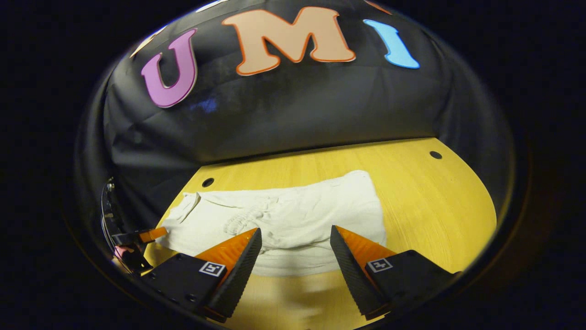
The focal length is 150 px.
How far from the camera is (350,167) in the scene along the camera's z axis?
436 mm

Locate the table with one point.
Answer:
(421, 206)

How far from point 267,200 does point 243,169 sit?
0.206 meters

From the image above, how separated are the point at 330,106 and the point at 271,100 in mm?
183

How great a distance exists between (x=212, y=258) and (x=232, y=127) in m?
0.463

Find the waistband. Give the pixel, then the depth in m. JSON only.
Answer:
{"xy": [242, 223], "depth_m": 0.329}

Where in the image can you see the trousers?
[311, 215]

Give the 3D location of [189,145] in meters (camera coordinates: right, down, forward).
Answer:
(-0.438, -0.110, 0.492)

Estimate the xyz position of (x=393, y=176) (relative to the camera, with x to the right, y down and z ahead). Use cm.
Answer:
(29.4, 2.6, 35.8)

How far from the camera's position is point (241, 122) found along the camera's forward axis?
438 millimetres

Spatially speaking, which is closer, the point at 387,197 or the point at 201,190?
the point at 387,197

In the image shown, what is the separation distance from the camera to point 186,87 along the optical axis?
31.1 centimetres

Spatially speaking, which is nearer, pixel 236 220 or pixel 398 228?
pixel 398 228

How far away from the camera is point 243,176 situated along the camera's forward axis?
494 millimetres

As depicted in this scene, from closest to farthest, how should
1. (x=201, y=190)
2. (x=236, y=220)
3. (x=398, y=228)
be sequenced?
1. (x=398, y=228)
2. (x=236, y=220)
3. (x=201, y=190)

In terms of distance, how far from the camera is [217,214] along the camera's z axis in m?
0.360

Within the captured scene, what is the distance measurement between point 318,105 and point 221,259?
0.463 m

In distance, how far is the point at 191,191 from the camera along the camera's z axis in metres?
0.466

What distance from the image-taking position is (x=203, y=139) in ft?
1.569

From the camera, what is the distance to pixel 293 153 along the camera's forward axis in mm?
562
